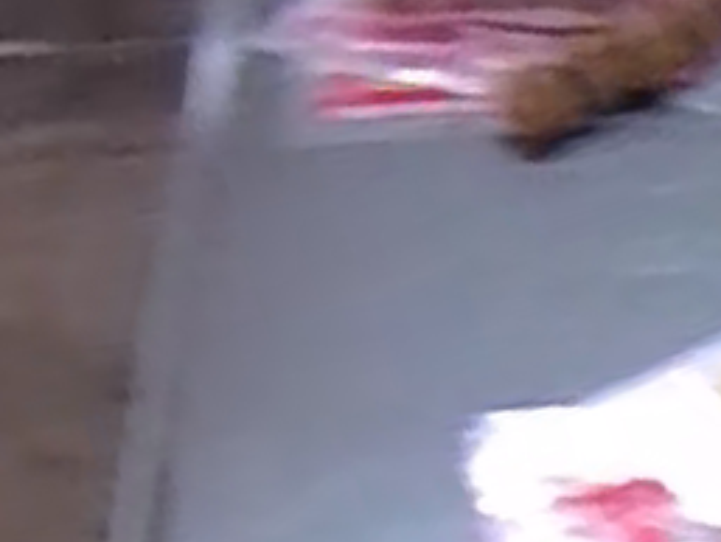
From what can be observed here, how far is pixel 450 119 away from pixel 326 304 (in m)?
0.13

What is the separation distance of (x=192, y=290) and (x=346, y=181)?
8.8 centimetres

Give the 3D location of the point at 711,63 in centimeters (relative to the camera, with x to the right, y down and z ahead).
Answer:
(16.6, -9.9, 95.5)

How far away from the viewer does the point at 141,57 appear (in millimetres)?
2383

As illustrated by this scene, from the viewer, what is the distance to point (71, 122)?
238.8 cm

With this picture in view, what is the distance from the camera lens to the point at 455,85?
3.152ft

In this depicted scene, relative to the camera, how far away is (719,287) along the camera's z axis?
2.724 ft

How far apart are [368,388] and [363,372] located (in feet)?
0.04

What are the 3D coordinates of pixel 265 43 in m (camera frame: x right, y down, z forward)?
(-0.046, -0.110, 0.999)

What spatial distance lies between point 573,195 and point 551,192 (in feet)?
0.03

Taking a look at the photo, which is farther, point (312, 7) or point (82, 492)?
point (82, 492)

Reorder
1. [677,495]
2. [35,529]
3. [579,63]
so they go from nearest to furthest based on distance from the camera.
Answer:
[677,495]
[579,63]
[35,529]

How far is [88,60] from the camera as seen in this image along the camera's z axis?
235.7cm

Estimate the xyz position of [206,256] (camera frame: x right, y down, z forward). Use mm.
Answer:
(-69, -6, 915)

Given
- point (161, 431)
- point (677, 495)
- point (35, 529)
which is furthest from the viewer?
point (35, 529)

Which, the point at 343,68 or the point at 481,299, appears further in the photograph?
the point at 343,68

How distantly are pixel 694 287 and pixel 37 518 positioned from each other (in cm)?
129.3

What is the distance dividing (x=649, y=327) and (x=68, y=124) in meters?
1.65

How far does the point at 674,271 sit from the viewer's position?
84.4 cm

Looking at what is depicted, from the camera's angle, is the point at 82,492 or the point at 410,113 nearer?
the point at 410,113

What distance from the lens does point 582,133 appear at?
36.14 inches

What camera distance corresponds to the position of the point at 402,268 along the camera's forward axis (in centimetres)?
87.6

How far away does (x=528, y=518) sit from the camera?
0.70 meters
